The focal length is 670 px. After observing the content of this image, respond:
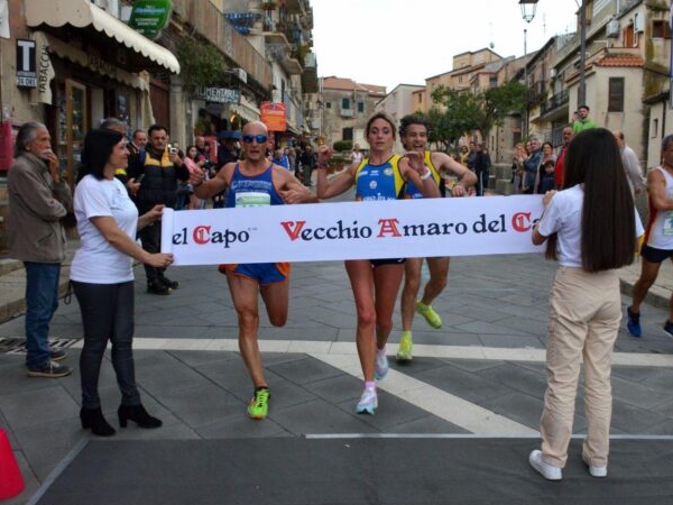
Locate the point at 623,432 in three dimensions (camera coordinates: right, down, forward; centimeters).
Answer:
(166, 104, 382)

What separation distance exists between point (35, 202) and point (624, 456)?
407 cm

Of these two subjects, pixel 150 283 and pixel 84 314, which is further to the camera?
pixel 150 283

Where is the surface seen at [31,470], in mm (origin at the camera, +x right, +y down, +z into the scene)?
(-1533, 1099, 3424)

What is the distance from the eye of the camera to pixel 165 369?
16.5ft

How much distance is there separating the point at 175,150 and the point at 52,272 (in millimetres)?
5227

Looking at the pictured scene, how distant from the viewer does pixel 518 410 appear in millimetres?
4153

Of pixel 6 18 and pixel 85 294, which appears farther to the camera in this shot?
pixel 6 18

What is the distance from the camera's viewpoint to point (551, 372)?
317 centimetres

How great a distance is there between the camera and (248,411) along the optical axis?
162 inches

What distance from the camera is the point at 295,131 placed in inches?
1687

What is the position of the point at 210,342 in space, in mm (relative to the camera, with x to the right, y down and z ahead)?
(-1074, 770, 5736)

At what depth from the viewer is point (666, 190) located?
18.3ft

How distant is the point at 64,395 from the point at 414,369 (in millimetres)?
2435

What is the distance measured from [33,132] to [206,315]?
2.68m

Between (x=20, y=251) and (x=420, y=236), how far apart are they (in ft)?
9.20

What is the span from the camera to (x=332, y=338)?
5871 mm

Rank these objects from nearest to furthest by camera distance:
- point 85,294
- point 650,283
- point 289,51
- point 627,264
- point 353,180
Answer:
1. point 627,264
2. point 85,294
3. point 353,180
4. point 650,283
5. point 289,51

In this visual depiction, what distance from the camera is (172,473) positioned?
3326 mm

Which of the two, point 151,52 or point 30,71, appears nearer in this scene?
point 30,71

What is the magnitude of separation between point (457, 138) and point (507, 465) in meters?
63.0

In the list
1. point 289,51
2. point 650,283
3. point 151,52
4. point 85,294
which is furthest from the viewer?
point 289,51

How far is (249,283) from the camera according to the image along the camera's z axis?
416 cm
